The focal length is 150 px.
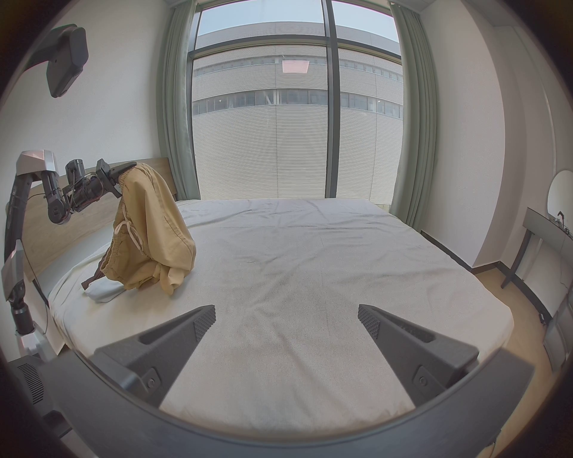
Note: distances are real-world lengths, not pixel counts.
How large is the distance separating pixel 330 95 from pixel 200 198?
5.320ft

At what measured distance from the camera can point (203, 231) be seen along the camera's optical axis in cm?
77.9

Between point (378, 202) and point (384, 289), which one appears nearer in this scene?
point (384, 289)

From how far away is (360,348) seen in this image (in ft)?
0.839

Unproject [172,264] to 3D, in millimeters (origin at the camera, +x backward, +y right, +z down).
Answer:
(-372, -321, 97)

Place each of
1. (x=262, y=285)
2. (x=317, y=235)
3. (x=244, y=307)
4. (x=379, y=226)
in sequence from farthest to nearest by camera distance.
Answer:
(x=379, y=226), (x=317, y=235), (x=262, y=285), (x=244, y=307)

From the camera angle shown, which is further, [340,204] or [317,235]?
[340,204]

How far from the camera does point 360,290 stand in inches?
15.93

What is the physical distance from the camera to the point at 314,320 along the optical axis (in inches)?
13.08

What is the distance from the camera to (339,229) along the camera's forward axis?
791 millimetres

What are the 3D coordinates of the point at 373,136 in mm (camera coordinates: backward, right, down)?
(-1212, 829, -883)

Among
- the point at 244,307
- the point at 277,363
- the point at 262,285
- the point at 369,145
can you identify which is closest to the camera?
the point at 277,363

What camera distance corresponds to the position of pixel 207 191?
151.6 centimetres

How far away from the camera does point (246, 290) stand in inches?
16.89

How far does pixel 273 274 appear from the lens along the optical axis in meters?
0.489

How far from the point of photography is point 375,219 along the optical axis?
36.18 inches

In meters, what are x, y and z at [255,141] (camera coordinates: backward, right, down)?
(-1.358, -0.293, -0.846)

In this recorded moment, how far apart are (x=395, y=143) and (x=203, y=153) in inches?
76.52

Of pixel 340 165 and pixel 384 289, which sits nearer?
pixel 384 289

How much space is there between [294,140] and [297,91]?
0.497 meters

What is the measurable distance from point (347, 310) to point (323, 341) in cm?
10.7

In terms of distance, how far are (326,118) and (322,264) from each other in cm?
143.1

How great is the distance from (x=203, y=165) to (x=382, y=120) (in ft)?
6.029
